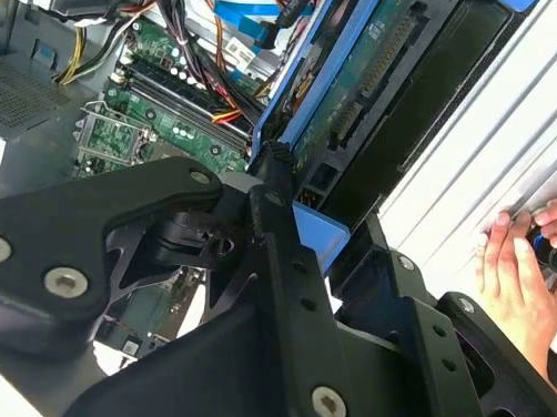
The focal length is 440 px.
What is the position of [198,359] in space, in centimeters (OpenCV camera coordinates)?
(-1.2, 2.3, 6.8)

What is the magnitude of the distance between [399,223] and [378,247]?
15.44 inches

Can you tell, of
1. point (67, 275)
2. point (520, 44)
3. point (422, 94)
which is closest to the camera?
point (67, 275)

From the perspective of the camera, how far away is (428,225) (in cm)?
50.1

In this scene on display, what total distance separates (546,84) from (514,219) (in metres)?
0.148

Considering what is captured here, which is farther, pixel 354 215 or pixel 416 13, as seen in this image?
pixel 354 215

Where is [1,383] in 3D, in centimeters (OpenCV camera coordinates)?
(-3.8, 2.4, 6.0)

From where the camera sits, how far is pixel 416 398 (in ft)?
0.252

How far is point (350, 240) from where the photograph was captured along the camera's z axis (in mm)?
135

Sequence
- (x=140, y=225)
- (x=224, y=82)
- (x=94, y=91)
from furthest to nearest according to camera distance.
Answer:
(x=94, y=91) → (x=224, y=82) → (x=140, y=225)

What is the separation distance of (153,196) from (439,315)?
68 millimetres

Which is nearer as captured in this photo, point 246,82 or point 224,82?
point 224,82

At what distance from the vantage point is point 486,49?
0.101 meters

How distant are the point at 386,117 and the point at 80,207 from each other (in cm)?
7.8

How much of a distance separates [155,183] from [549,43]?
440mm

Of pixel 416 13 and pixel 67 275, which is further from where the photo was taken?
pixel 416 13

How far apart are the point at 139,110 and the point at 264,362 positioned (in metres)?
0.427

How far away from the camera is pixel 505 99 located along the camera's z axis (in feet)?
1.412

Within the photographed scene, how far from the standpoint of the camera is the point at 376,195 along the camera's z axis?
0.127 m

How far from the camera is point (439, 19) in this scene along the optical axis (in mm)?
100

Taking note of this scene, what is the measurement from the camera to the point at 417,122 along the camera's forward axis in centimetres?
11.5

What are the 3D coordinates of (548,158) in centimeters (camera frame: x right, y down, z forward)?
(28.2, -5.3, 45.1)

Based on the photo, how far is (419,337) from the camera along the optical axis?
0.284ft
